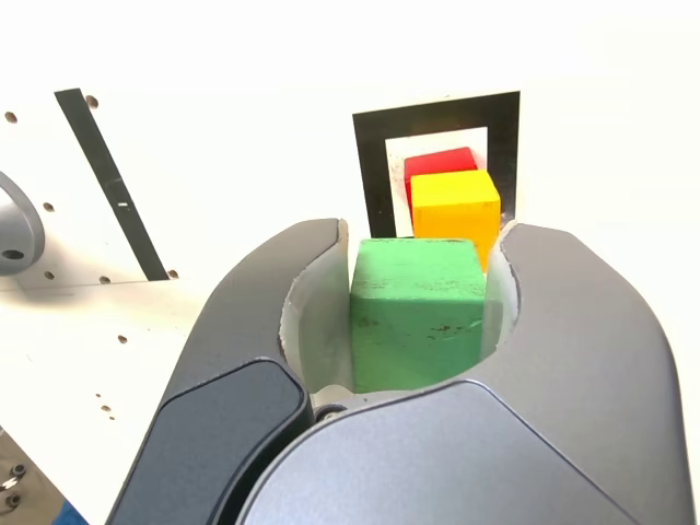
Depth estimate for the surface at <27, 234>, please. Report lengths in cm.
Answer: 32.6
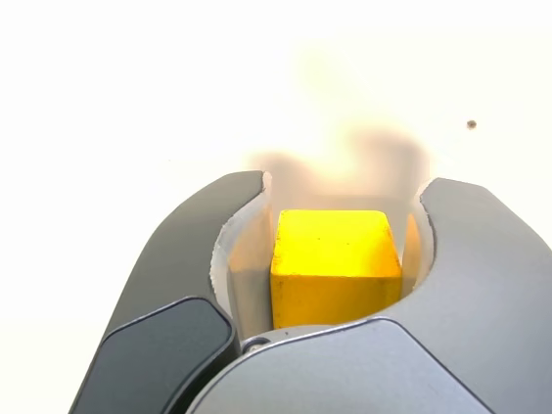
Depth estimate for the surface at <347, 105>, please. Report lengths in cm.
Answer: 16.5
